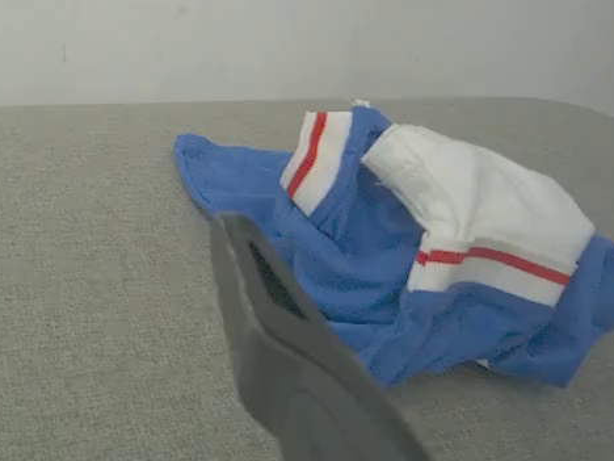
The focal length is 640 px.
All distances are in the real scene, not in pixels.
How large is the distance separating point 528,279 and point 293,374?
0.745 ft

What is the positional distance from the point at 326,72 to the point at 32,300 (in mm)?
565

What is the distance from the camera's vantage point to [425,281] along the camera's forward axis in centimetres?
26.2

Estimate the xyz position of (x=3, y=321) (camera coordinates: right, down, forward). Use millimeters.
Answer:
(-129, 41, 260)

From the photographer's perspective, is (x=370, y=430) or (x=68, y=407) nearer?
(x=370, y=430)

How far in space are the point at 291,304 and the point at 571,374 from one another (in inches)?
10.04

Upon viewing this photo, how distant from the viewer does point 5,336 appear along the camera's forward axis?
25.4 centimetres

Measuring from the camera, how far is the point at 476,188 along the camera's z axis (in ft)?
0.928

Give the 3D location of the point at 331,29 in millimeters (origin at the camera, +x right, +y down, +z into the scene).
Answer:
(26, -225, 746)

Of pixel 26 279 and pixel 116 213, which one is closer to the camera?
pixel 26 279

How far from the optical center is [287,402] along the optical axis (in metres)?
0.083

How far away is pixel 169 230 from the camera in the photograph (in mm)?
346

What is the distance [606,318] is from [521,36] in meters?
0.629

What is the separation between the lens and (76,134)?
423 mm

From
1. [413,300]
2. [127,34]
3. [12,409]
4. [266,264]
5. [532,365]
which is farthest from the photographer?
[127,34]

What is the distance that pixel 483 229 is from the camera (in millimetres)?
279

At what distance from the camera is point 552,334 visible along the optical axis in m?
0.316

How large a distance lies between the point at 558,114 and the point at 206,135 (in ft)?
1.235

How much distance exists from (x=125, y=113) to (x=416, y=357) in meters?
0.292

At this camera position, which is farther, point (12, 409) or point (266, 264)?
point (12, 409)

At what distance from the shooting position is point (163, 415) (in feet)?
0.830

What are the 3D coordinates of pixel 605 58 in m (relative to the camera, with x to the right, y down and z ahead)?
(0.383, -0.231, 0.979)

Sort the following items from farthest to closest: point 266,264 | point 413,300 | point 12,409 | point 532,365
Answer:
point 532,365 > point 413,300 > point 12,409 > point 266,264
